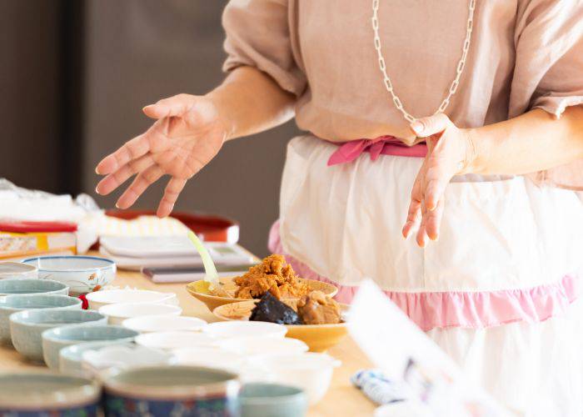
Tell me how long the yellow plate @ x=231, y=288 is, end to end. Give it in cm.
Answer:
Looks like 20 cm.
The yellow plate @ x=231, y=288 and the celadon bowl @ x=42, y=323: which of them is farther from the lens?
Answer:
The yellow plate sits farther back.
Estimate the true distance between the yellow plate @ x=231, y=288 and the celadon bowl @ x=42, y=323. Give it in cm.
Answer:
Roughly 34 cm.
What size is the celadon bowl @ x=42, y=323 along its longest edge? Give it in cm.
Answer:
I make the celadon bowl @ x=42, y=323 about 11 cm.
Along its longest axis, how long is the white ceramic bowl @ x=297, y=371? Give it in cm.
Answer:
About 9 cm.
